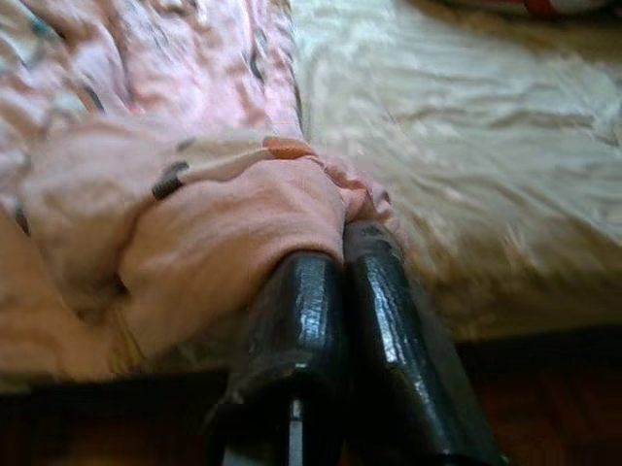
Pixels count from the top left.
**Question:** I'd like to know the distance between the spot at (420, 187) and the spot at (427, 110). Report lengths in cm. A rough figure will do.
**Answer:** 22

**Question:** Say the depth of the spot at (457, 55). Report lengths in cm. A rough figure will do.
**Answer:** 82

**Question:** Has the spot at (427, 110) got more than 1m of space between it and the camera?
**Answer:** No

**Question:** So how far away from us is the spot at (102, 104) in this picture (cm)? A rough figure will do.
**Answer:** 46

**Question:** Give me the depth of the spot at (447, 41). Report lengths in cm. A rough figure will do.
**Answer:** 85

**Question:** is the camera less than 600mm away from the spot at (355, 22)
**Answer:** No

